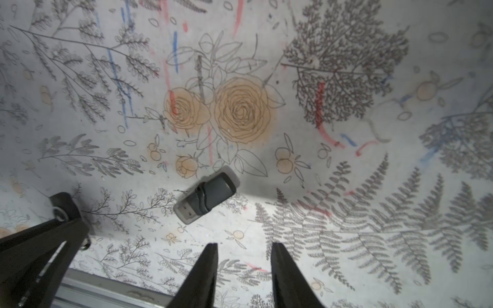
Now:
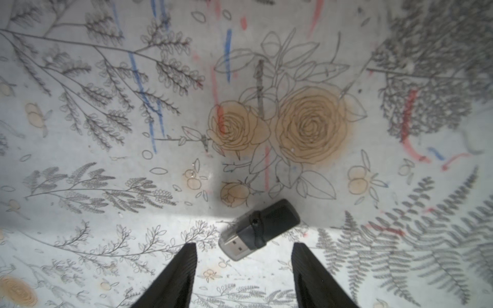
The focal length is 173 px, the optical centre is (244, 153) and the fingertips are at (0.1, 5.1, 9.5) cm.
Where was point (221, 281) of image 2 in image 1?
[180, 245]
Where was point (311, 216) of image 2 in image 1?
[248, 191]
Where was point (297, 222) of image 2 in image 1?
[234, 194]
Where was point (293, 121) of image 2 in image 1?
[227, 106]
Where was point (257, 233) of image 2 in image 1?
[201, 200]
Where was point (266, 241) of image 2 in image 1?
[210, 209]
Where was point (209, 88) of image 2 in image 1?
[163, 77]
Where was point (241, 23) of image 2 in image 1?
[183, 27]
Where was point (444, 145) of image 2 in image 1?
[354, 133]
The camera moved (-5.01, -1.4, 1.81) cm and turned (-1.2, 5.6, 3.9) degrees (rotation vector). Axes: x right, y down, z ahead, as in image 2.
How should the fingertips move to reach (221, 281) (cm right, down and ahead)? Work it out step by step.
In image 1: (180, 245)
Lens distortion: small
Corrected for the turn = (180, 245) rotated by (1.2, -5.6, -3.9) degrees = (167, 249)
Shift in x = 167 - 221 = -54 px
Pixels from centre = 167 - 244 = -77 px
Depth = (focal length × move right - pixels from centre × move ahead) / shift = (173 × (-5.01) - (-77) × 1.81) / (-54) = (-866.73 - (-139.37)) / (-54) = -727.36 / (-54) = 13.5 cm
Right of the camera ≈ -1.7 cm
Down from the camera ≈ 9.3 cm
From the fingertips = (right, down, depth) - fingertips = (-1.7, 9.3, 13.5) - (0.1, 5.1, 9.5) = (-1.8, 4.2, 4.0) cm
Is that point where the fingertips would close? no
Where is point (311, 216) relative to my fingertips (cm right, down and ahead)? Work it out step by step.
In image 1: (248, 191)
Lens distortion: small
Corrected for the turn = (248, 191) rotated by (1.2, -5.6, -3.9) degrees = (234, 187)
Shift in x = 234 - 311 = -77 px
Pixels from centre = 234 - 244 = -10 px
Depth = (focal length × move right - pixels from centre × move ahead) / shift = (173 × (-5.01) - (-10) × 1.81) / (-77) = (-866.73 - (-18.1)) / (-77) = -848.63 / (-77) = 11.0 cm
Right of the camera ≈ 4.3 cm
Down from the camera ≈ 3.7 cm
From the fingertips = (right, down, depth) - fingertips = (4.3, 3.7, 11.0) - (0.1, 5.1, 9.5) = (4.2, -1.4, 1.5) cm
Is that point where the fingertips would close? no
